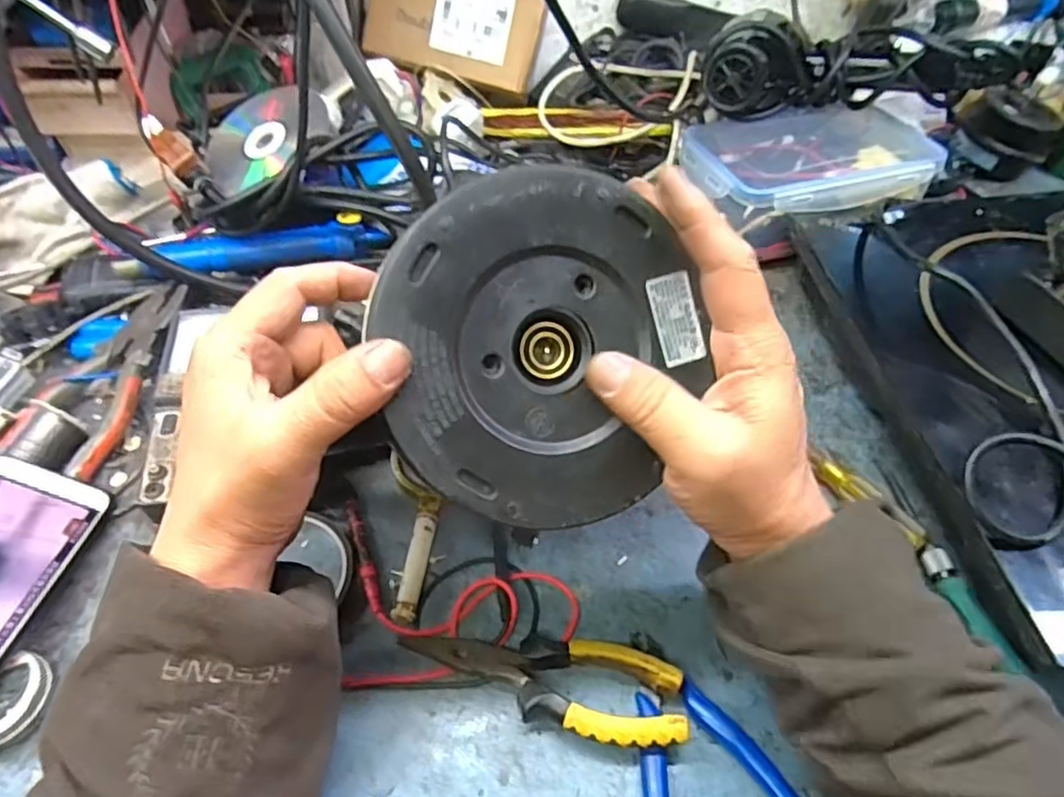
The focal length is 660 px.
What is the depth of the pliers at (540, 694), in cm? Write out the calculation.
Edge pixels: (399, 641), (680, 692)
Physical span across the line of sight: about 15.9 cm
Span in pixels = sqrt((680 - 399)^2 + (692 - 641)^2) = 286 px
Distance = focal length * physical span / span in pixels = 660 * 15.9 / 286 = 36.7 cm
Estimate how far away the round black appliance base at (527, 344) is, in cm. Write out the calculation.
Edge pixels: (536, 164), (536, 530)
Physical span across the line of sight: about 15.7 cm
Span in pixels = 530 - 164 = 366 px
Distance = focal length * physical span / span in pixels = 660 * 15.7 / 366 = 28.3 cm
